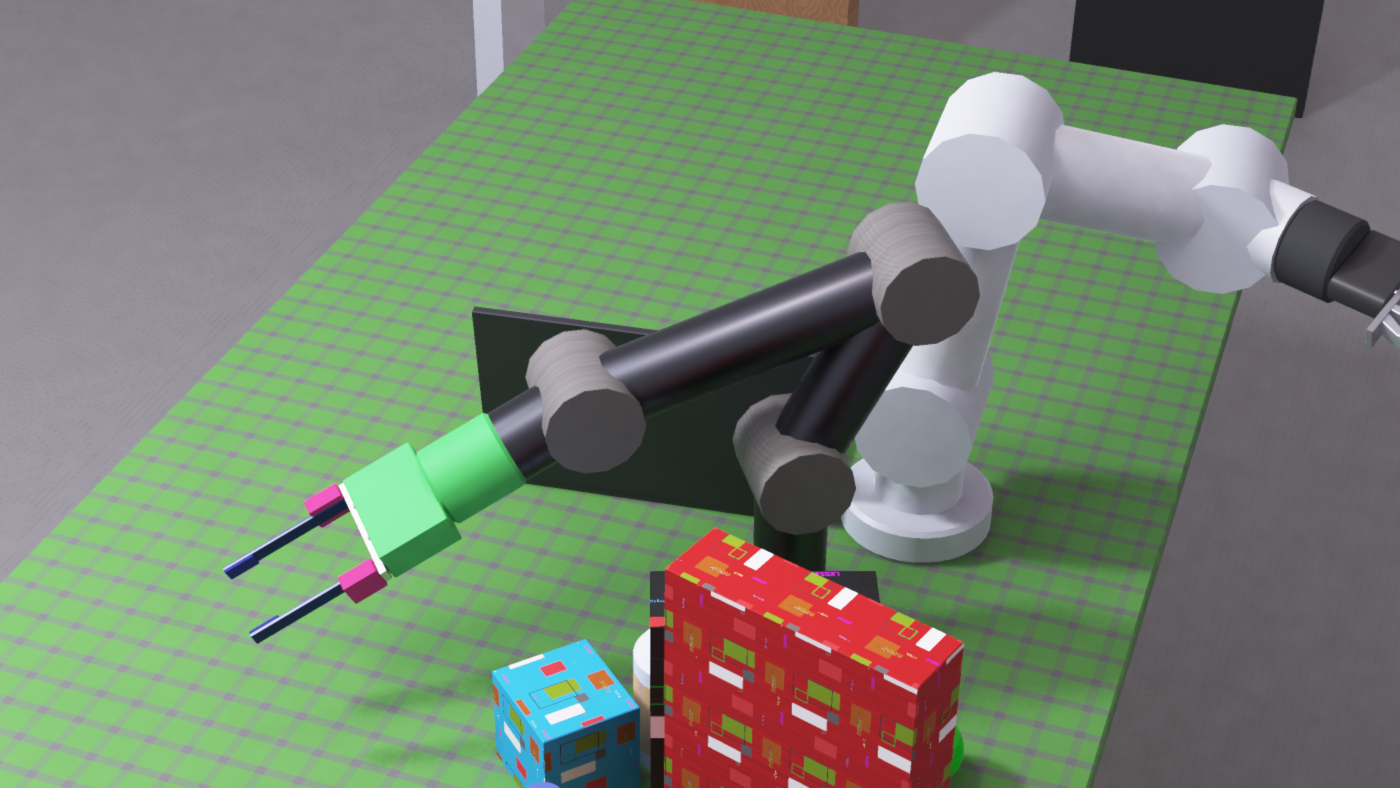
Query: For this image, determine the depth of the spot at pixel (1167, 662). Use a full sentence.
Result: From the viewpoint of this photo, the spot at pixel (1167, 662) is 313 cm away.
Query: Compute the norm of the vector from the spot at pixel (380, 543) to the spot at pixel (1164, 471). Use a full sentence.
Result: The actual distance between the spot at pixel (380, 543) and the spot at pixel (1164, 471) is close to 78 cm.
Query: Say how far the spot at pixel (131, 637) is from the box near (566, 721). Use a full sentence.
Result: Going straight from the spot at pixel (131, 637) to the box near (566, 721) covers 43 cm.
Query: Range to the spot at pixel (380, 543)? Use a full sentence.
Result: From the lens, the spot at pixel (380, 543) is about 170 cm away.
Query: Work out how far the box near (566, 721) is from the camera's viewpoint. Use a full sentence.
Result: The camera is separated from the box near (566, 721) by 166 cm.
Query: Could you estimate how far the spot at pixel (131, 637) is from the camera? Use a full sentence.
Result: Looking through the camera, the spot at pixel (131, 637) is about 186 cm away.
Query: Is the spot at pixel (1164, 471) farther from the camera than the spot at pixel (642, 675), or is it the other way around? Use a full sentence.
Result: Comparing the spot at pixel (1164, 471) with the spot at pixel (642, 675), the object at greater depth is the spot at pixel (1164, 471).
